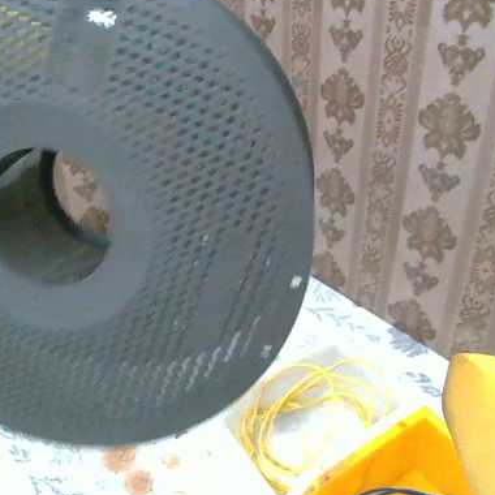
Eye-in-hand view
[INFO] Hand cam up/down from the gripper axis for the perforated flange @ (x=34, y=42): Up
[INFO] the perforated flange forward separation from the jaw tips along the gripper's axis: 104 millimetres
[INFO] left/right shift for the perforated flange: Left by 56 millimetres
